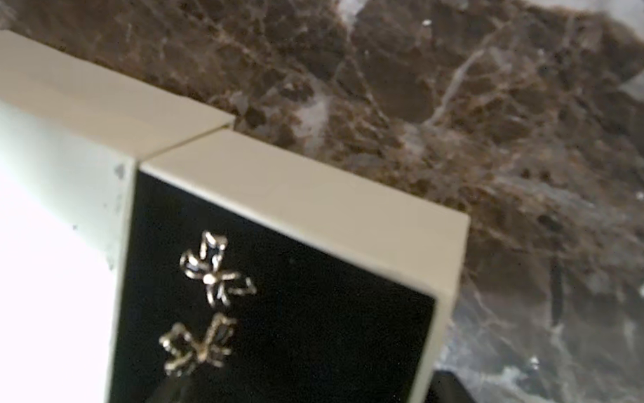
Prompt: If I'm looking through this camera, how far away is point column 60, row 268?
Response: 0.101 m

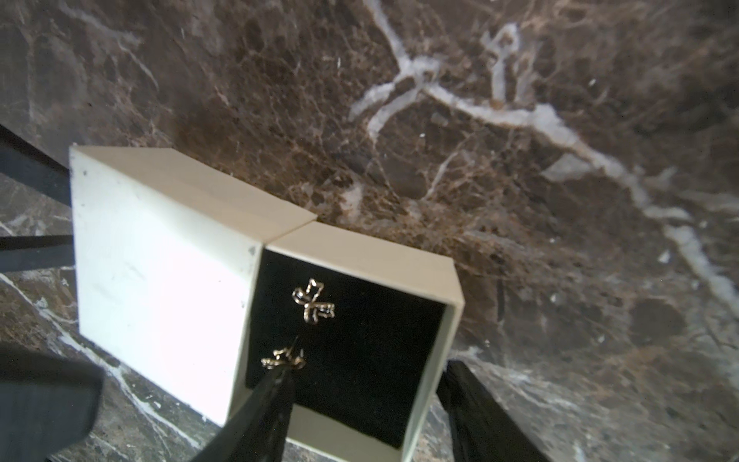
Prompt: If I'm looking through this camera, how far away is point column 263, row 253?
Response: 0.079 m

